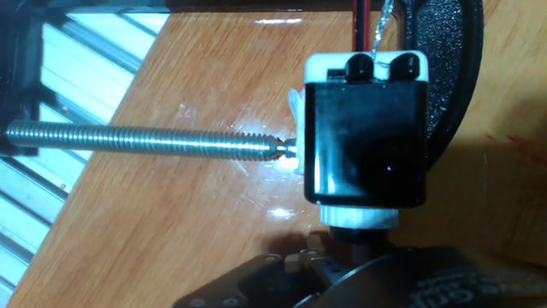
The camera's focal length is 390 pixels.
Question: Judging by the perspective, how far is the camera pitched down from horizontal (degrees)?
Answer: 84°.

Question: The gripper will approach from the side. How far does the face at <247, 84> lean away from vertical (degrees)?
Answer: 90°.

